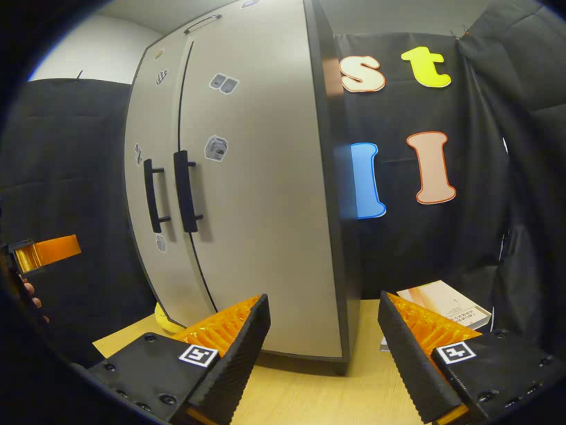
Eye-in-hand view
the book near (443, 305) distance from viewpoint ... 45 cm.
pixel (321, 202) ↔ the book near (443, 305) distance ... 53 cm.
Euclidean pixel (444, 276)–pixel (448, 174) ... 48 cm.
